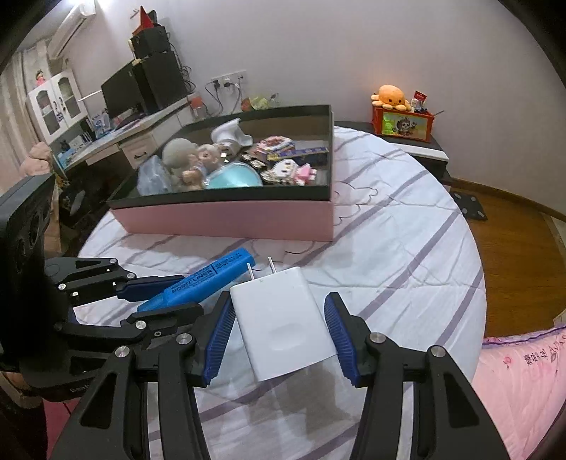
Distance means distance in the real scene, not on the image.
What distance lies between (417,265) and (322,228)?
8.9cm

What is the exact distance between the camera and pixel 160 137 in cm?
94.8

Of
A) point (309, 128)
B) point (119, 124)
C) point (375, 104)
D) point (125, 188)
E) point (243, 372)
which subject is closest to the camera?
point (243, 372)

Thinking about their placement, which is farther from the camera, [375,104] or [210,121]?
[375,104]

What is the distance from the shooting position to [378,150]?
0.275m

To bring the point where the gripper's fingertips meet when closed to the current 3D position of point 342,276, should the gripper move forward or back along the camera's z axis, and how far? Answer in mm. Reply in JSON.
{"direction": "forward", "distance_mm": 36}

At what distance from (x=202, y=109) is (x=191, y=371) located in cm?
148.5

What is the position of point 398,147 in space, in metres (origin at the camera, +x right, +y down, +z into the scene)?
(0.575, -0.458, 0.859)

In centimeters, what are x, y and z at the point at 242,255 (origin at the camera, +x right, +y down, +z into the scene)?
(-2.8, 1.0, 16.3)

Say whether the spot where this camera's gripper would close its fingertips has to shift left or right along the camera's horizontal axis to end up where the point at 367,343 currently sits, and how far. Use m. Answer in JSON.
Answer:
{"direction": "right", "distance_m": 0.033}

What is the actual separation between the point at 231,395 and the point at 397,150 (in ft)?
1.174

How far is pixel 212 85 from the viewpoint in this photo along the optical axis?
108.8 centimetres

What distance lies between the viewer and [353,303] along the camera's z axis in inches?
5.87

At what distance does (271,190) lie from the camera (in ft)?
0.536

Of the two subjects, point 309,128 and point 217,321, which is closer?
point 217,321

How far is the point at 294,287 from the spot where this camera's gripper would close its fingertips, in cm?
3.0

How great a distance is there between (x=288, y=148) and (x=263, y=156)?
37mm

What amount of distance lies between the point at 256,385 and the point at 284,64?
136.7 cm

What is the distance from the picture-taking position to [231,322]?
0.107 m

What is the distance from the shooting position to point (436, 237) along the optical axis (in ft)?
0.549

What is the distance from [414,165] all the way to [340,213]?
0.501 feet

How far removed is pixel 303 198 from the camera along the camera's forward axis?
0.533 feet

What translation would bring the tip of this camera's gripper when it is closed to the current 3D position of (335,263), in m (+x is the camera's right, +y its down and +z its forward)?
(0.046, -0.019, 0.045)

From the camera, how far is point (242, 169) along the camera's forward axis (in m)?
0.223

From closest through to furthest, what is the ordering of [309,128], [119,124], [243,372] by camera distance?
1. [243,372]
2. [309,128]
3. [119,124]

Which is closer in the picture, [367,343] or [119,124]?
[367,343]

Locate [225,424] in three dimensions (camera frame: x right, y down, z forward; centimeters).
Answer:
(-3.5, 12.1, 10.4)
